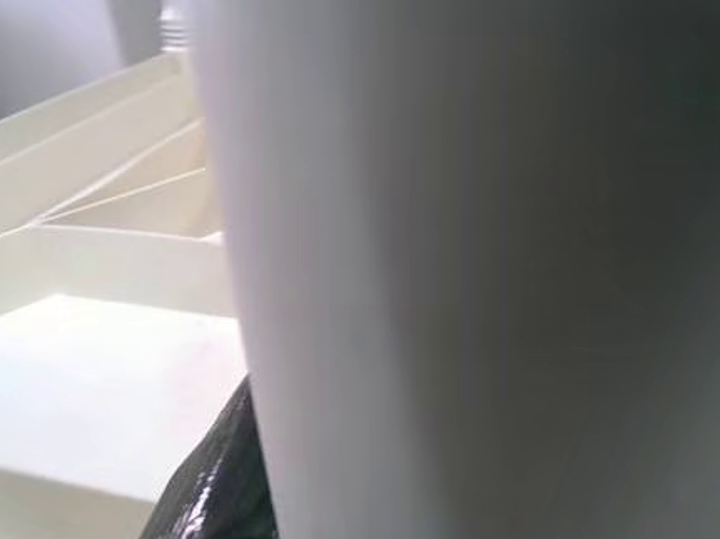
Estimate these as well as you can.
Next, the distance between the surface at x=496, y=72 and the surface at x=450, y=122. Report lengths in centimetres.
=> 0.4 cm.
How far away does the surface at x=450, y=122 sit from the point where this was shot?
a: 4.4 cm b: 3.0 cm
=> a
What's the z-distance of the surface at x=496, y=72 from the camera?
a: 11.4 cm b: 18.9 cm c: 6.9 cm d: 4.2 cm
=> d
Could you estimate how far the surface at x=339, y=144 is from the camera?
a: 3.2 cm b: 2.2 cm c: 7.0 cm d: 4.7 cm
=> d
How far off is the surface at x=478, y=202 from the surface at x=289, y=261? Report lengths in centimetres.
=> 1.6 cm.
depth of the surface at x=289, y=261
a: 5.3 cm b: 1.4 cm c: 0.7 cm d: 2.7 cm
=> a
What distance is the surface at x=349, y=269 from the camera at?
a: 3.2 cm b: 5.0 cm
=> b
